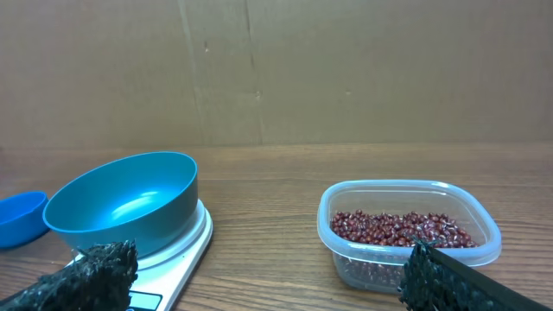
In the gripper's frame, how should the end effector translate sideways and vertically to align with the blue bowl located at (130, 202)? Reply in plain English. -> To line the gripper up with the blue bowl located at (130, 202) in its own frame, it should move 206 millimetres left and 156 millimetres down.
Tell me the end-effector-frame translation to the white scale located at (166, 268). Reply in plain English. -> 121 millimetres left, 173 millimetres down and 157 millimetres forward to get there.
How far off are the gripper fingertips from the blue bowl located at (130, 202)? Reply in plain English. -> My estimate: 365 millimetres.
